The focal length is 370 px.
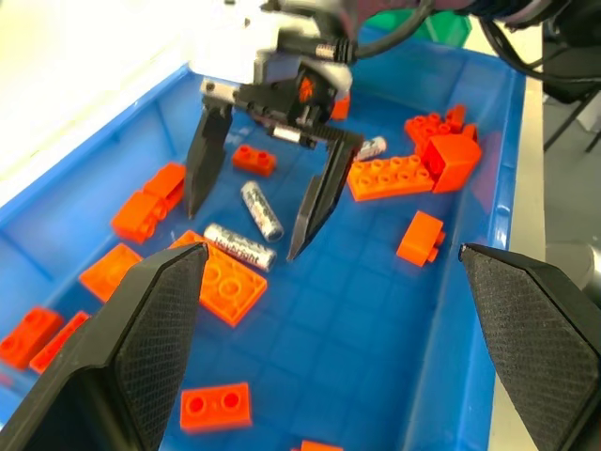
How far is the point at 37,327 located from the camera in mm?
187

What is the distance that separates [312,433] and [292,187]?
0.523 ft

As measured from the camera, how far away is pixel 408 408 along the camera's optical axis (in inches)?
7.20

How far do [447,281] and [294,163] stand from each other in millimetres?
138

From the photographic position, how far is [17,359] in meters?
0.177

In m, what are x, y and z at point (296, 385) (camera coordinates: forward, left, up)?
(0.188, 0.002, -0.081)

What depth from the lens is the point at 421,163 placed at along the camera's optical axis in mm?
279

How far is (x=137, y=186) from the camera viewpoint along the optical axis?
0.804 ft

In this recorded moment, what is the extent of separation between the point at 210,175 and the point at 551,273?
0.677 ft

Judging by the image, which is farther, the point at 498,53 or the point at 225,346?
the point at 498,53

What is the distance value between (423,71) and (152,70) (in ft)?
0.837

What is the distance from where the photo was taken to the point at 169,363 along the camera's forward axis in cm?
7.4

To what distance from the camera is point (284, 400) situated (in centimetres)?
18.3

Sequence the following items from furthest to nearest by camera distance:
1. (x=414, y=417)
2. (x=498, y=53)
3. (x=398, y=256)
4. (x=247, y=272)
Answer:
(x=498, y=53)
(x=398, y=256)
(x=247, y=272)
(x=414, y=417)

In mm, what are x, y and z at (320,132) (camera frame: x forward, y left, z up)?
(203, -12, 52)

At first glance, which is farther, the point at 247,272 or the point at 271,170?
the point at 271,170

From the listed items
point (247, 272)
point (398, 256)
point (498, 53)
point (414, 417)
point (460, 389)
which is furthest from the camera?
point (498, 53)

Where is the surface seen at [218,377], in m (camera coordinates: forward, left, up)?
(0.187, 0.041, -0.077)

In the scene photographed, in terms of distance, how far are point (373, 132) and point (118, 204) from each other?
8.03 inches

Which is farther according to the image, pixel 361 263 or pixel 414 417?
pixel 361 263

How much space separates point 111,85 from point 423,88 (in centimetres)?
28.5

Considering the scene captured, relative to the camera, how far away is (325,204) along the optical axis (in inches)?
8.02

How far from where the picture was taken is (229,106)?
22.0cm
